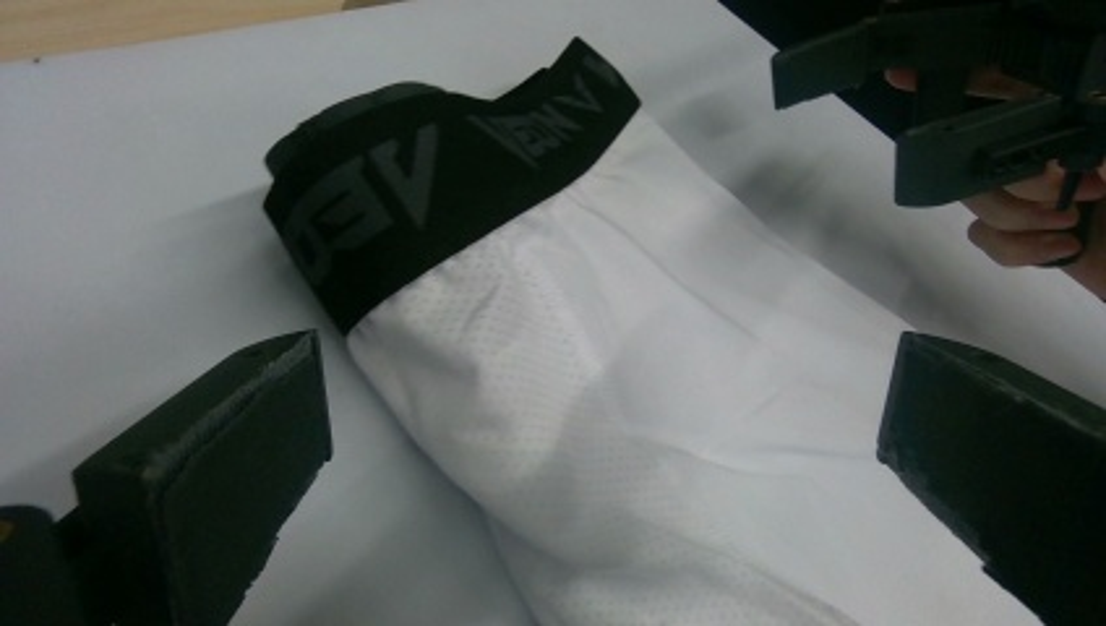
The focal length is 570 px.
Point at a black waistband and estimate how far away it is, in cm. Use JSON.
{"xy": [413, 168], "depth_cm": 12.4}
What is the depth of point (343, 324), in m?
0.131
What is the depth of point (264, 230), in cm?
15.4
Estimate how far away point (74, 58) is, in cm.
16.2
